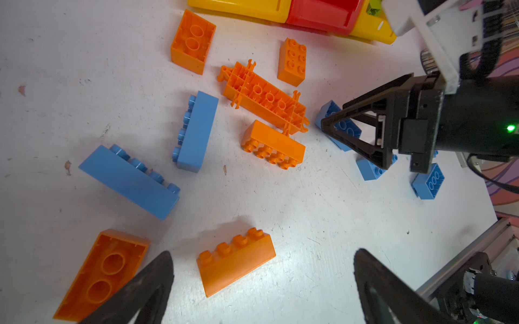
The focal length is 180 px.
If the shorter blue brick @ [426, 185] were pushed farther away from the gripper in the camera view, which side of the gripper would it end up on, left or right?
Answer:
right
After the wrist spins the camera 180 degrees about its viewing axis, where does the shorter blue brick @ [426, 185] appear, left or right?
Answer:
left
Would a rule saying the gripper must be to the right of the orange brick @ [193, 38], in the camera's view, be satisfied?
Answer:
yes
